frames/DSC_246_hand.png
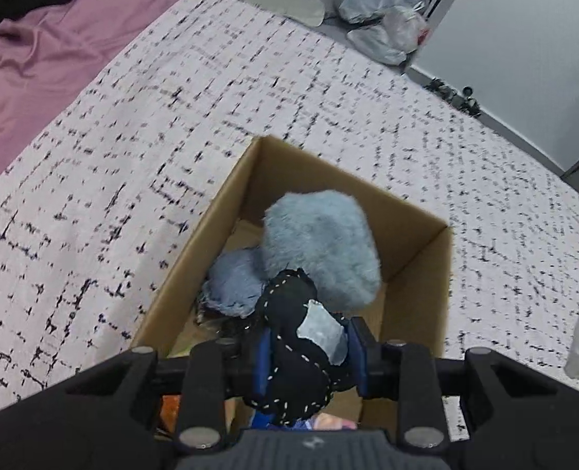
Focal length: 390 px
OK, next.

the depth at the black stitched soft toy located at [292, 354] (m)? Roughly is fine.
0.13 m
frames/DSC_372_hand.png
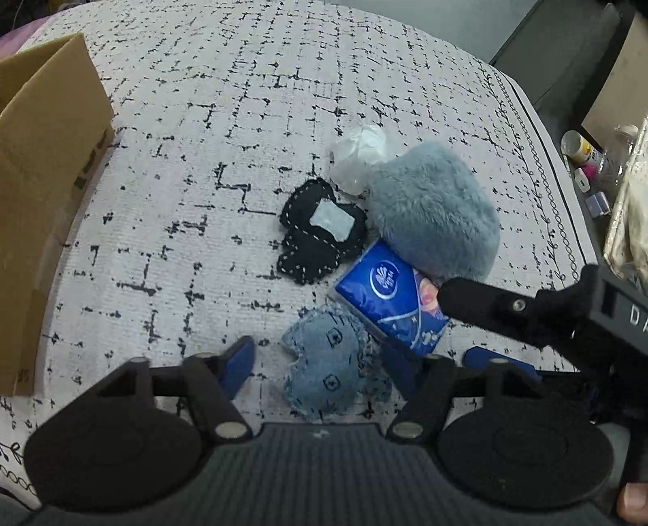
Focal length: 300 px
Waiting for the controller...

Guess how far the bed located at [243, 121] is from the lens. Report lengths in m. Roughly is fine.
0.21 m
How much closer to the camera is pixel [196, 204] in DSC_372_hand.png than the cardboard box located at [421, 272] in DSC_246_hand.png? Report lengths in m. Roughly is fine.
0.09 m
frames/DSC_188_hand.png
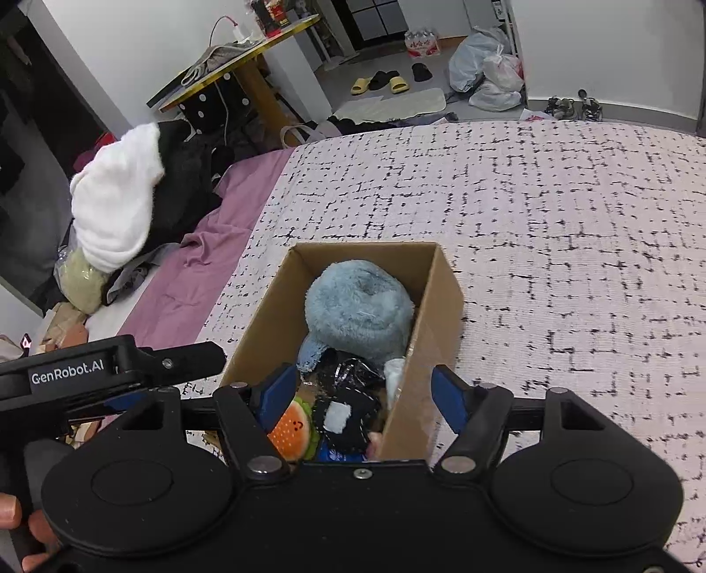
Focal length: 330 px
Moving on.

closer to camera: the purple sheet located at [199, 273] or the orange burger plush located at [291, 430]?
the orange burger plush
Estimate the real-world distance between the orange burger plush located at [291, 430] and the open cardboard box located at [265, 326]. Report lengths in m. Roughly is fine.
0.10 m
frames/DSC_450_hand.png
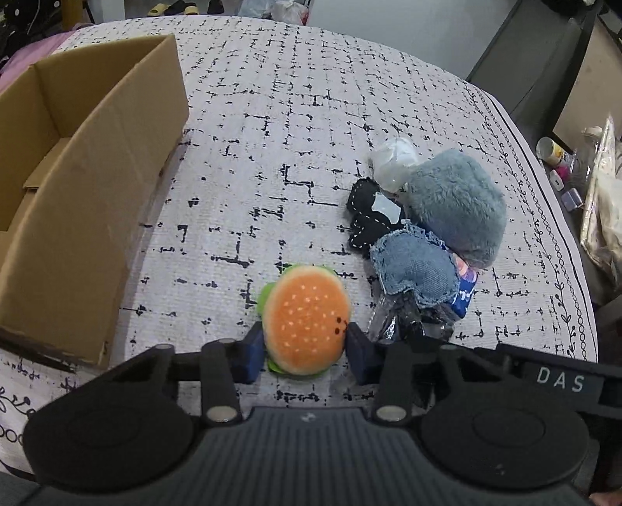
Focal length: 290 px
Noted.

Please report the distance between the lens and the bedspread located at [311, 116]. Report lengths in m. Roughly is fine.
0.27 m
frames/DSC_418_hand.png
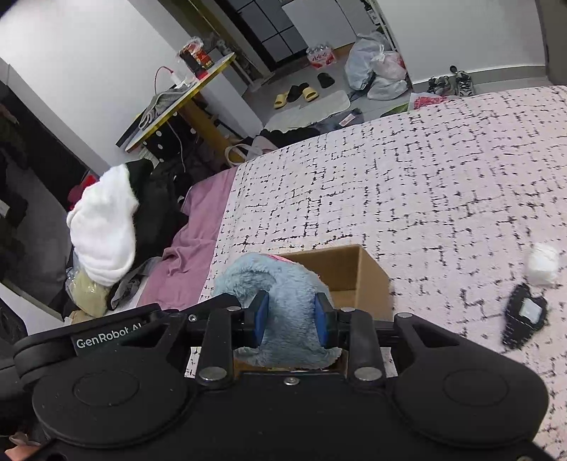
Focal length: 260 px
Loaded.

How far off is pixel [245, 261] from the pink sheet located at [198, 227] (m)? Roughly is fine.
0.53 m
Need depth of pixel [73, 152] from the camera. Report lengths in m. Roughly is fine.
1.22 m
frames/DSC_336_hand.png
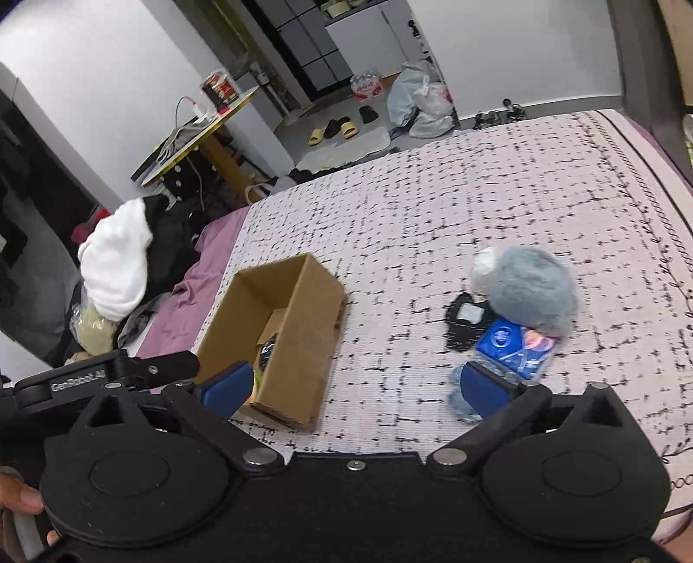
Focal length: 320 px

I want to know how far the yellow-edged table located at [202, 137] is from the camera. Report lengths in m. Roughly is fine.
0.79 m
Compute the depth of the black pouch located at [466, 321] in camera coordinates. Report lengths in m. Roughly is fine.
0.32 m
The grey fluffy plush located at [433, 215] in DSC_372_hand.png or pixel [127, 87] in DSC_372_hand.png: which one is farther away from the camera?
pixel [127, 87] in DSC_372_hand.png
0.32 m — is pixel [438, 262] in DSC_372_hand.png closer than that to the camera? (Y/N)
Y
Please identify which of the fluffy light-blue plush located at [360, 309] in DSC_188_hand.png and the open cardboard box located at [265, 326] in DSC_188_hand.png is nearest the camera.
the fluffy light-blue plush
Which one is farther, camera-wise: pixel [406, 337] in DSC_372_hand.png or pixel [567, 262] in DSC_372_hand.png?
pixel [567, 262] in DSC_372_hand.png
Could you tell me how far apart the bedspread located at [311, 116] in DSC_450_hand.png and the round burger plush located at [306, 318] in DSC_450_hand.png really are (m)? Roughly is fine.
0.22 m
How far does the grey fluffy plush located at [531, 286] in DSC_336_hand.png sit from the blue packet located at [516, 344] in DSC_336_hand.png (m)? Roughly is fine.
0.06 m
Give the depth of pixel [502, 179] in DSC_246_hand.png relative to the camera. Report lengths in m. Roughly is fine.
0.50 m
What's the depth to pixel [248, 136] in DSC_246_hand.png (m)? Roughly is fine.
0.38 m
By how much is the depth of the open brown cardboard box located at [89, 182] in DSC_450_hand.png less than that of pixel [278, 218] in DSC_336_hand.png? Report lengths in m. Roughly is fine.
0.63 m
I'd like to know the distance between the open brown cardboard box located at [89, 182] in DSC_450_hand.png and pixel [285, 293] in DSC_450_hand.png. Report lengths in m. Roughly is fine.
0.10 m
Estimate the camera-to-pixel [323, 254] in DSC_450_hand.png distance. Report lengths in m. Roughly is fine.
0.20 m
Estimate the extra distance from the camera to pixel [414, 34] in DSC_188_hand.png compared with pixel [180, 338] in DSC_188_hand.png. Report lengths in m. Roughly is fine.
1.35 m
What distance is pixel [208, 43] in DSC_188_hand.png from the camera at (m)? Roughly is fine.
1.20 m
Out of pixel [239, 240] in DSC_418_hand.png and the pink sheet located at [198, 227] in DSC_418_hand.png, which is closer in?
pixel [239, 240] in DSC_418_hand.png
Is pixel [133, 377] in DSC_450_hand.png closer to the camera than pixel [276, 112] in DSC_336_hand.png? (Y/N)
Y
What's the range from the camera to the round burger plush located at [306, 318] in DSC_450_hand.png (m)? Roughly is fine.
0.13 m
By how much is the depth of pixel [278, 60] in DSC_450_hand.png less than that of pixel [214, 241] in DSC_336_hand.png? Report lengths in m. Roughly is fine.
0.51 m
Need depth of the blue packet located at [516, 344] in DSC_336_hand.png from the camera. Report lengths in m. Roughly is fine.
0.28 m
